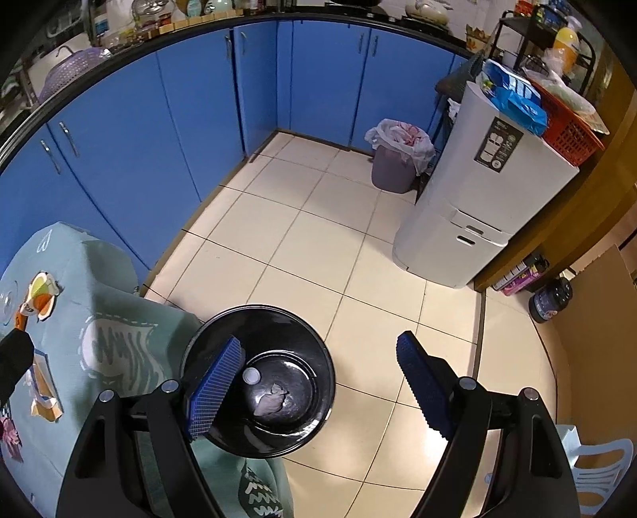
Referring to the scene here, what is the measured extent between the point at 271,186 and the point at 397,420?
3.600 feet

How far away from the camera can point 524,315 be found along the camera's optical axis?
2.704 feet

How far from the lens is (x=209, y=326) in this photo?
1.064 feet

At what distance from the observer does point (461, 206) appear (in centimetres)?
58.7

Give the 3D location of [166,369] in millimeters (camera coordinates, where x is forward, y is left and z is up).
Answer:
(286, 222, -145)

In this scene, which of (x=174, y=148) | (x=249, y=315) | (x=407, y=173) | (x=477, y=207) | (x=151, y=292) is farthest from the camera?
(x=407, y=173)

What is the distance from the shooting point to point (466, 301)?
88.1cm

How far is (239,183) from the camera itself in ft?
3.598

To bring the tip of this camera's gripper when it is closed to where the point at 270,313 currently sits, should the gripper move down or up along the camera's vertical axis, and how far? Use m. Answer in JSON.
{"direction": "down", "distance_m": 0.028}

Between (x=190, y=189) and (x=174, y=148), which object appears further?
(x=190, y=189)

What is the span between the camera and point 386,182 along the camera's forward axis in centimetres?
109.7

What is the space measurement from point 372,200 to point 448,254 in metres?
0.479

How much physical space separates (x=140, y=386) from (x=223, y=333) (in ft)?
0.539

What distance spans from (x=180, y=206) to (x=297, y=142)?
79.8cm

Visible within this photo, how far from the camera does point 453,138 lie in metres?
0.512

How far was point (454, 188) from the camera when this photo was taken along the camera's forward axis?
56.0cm

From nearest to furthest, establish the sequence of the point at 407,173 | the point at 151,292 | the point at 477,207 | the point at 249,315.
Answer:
1. the point at 249,315
2. the point at 477,207
3. the point at 151,292
4. the point at 407,173

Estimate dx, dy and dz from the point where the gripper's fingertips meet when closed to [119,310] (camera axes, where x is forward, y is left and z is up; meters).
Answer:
(0.099, 0.250, -0.013)

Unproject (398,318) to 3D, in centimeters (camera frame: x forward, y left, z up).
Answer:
(83.0, -28.7, -17.1)

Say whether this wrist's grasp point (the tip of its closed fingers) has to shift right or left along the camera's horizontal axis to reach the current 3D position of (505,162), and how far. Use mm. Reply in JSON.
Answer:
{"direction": "right", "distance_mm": 441}

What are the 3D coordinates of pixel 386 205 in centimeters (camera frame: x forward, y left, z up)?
(109.5, -32.0, 30.7)

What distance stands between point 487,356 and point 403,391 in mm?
375

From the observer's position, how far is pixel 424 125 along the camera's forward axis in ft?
3.164

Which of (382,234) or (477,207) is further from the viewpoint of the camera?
(382,234)

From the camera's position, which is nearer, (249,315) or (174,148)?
(249,315)

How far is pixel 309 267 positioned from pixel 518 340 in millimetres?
965

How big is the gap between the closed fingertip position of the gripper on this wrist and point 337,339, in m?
0.680
